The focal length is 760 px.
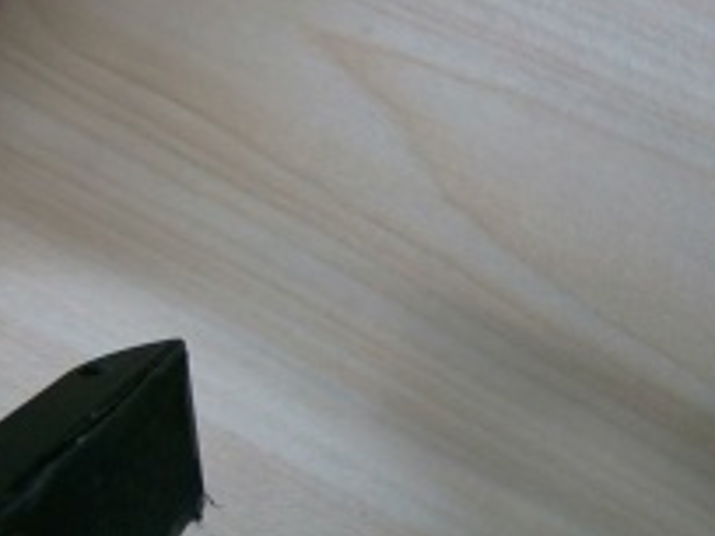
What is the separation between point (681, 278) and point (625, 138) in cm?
2.6

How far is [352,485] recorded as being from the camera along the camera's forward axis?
133mm

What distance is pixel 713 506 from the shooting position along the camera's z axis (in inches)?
4.60

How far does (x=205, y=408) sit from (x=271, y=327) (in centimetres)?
1.9

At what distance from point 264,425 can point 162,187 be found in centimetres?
4.7

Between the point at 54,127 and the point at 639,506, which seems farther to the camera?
the point at 54,127

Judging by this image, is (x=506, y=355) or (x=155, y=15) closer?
(x=506, y=355)

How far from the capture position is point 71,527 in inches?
2.75

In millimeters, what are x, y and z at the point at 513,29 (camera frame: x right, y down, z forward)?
(27, -41, 132)

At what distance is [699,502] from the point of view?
4.62 inches

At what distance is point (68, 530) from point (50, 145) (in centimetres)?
9.9

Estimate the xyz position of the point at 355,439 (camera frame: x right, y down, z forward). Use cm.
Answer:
(0.0, 3.0, 13.4)

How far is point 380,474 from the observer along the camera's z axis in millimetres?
132

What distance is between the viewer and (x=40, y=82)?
0.15m

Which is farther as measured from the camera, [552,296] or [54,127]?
[54,127]

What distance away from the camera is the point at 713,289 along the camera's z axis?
0.12 m

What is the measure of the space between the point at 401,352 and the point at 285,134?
0.143 feet

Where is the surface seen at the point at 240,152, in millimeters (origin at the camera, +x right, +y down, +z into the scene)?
(-20, -20, 143)

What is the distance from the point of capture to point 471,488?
128mm

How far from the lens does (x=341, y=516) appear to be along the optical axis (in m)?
0.13

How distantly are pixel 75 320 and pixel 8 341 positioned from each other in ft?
0.04
